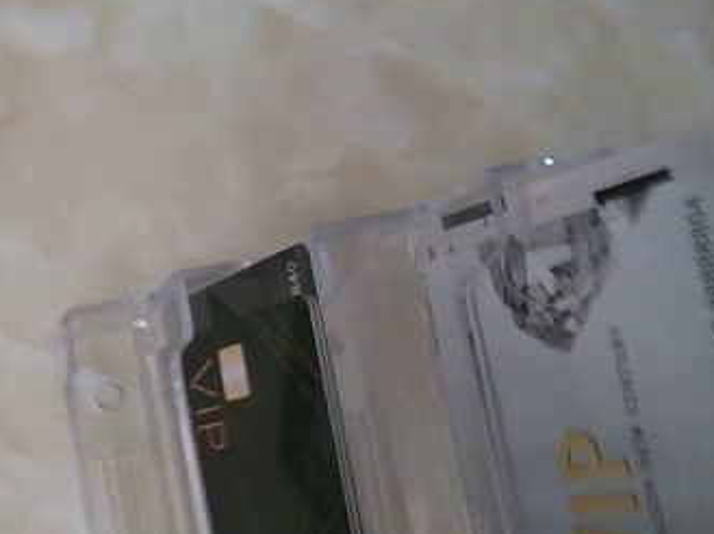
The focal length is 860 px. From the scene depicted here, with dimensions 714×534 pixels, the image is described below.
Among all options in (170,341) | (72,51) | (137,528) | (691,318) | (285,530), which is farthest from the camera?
(72,51)

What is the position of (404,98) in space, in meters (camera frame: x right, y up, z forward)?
(0.013, 0.047, 0.249)

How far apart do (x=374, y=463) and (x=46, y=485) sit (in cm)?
9.8

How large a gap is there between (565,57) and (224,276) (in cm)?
14.7

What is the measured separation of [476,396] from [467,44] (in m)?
0.138

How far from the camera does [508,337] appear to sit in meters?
0.150

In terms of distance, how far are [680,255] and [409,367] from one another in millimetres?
48

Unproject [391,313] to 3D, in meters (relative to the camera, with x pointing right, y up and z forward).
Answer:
(0.006, -0.009, 0.155)

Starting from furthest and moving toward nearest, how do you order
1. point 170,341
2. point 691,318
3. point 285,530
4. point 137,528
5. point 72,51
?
point 72,51, point 137,528, point 170,341, point 285,530, point 691,318

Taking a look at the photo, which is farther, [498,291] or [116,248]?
[116,248]

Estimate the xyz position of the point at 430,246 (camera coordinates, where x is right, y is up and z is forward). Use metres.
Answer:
(0.013, 0.003, 0.158)

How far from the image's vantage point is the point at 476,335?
0.152 m

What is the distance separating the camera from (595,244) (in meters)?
0.143

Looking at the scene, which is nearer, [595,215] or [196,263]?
[595,215]

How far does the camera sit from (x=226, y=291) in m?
0.164

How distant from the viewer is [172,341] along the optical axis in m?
0.176

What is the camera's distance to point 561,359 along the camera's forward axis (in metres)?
0.145

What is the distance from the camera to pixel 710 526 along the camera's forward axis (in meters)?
0.129

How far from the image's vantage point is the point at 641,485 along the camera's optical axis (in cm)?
13.6

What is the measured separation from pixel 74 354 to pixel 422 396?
0.101m

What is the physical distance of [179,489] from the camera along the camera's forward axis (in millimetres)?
209
